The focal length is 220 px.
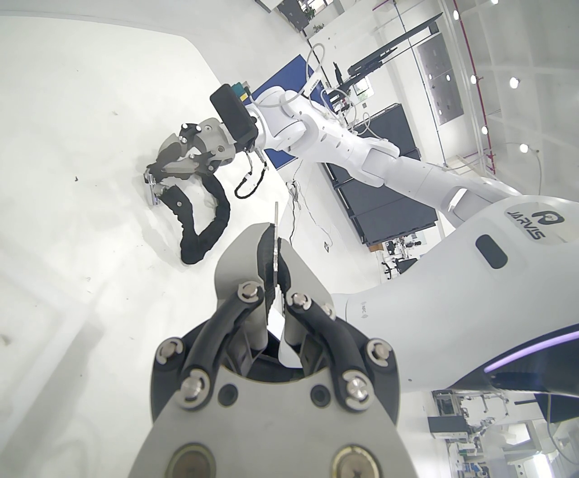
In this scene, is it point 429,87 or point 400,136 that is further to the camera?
point 429,87

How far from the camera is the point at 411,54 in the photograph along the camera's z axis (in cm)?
415.0

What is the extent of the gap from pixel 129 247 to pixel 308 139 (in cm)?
36.7

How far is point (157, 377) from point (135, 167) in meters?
0.377

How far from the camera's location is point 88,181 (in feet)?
0.908

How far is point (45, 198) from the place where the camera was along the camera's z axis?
0.231 m

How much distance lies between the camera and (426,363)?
0.345 metres

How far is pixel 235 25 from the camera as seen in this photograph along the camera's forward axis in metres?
2.932

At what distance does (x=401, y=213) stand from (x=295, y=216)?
2.876 metres

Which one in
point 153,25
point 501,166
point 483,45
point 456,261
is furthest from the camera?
point 501,166

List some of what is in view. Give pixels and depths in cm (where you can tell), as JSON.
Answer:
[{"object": "thin flat metal key", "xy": [276, 227]}, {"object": "lock", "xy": [154, 193], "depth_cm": 34.1}]

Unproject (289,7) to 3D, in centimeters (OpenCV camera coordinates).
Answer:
(29.4, -554.5, 472.5)

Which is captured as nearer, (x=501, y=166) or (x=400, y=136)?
(x=400, y=136)

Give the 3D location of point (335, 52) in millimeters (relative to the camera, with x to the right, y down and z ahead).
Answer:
(1410, -4522, 4930)

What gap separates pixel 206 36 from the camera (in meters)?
2.082

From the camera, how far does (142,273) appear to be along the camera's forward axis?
0.977ft

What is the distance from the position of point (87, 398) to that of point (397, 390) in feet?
0.970

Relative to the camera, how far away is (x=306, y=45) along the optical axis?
5.217 metres
